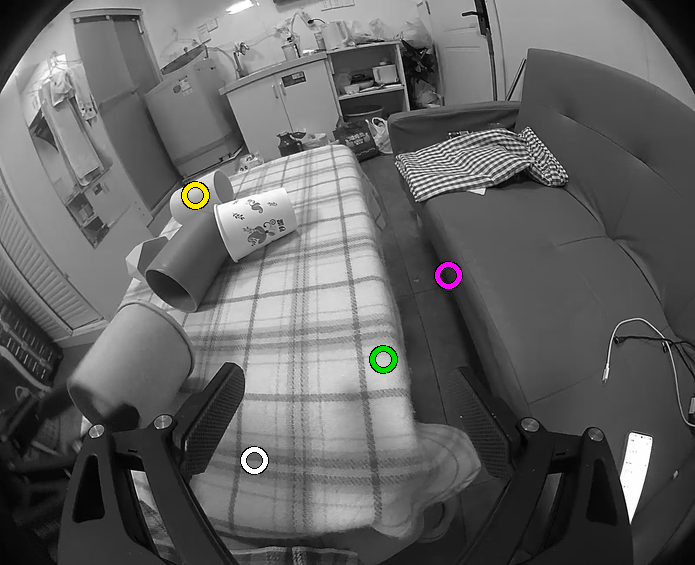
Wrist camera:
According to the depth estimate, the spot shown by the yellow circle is 36cm from the camera.
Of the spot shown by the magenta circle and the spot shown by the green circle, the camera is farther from the spot shown by the magenta circle.
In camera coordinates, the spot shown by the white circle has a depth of 15cm.
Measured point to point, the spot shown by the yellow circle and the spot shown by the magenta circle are 54cm apart.
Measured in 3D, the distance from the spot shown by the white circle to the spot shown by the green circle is 12cm.
